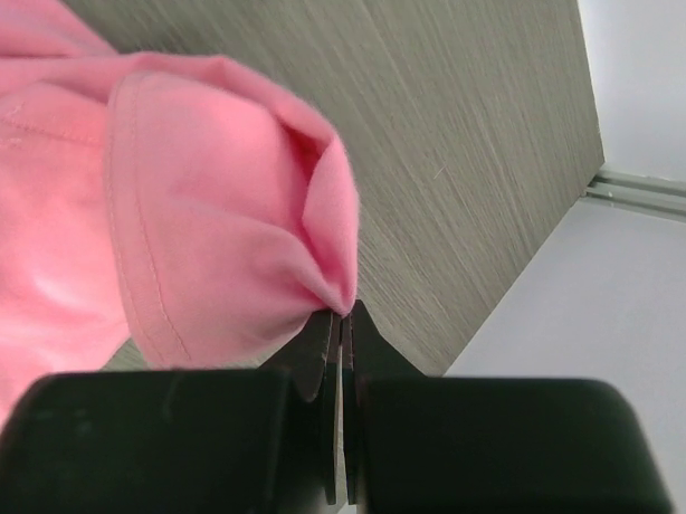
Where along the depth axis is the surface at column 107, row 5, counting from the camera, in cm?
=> The range from the camera to the surface at column 107, row 5 is 19 centimetres.
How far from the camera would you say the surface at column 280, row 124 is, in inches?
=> Seen from the camera, the surface at column 280, row 124 lies at a depth of 7 inches.
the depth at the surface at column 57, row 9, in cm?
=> The range from the camera to the surface at column 57, row 9 is 17 centimetres.
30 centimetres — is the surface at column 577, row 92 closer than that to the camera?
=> no
